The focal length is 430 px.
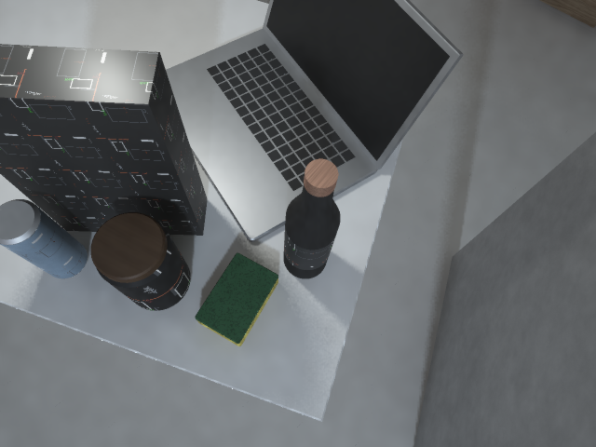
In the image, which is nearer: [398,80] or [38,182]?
[38,182]

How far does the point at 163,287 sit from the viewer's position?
19.00 inches

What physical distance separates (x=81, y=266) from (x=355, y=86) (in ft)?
1.48

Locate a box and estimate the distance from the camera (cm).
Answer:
(97, 137), 38.4 cm

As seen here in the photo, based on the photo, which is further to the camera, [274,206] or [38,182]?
[274,206]

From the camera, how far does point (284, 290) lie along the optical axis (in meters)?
0.57

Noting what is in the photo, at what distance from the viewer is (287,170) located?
631mm

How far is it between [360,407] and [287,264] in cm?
88.1

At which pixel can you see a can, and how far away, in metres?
(40, 239), 0.466 metres

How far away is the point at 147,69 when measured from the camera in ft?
1.17

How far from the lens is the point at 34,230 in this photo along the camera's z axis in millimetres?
452

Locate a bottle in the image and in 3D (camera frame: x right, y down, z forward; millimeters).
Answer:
(312, 222), at (15, -1, 431)

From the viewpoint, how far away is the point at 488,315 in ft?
3.35

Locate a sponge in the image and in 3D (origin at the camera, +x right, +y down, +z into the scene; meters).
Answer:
[237,299], at (-0.075, 0.094, 0.533)

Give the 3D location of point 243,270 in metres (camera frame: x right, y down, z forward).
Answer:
(-0.070, 0.060, 0.548)

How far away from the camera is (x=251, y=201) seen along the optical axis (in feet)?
2.00

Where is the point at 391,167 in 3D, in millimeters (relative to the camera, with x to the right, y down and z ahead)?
(144, -86, 657)

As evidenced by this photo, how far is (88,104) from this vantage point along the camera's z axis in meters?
0.34

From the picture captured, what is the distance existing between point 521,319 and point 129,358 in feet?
3.50

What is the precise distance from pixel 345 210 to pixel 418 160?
109.3 cm

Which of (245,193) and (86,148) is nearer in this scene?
(86,148)
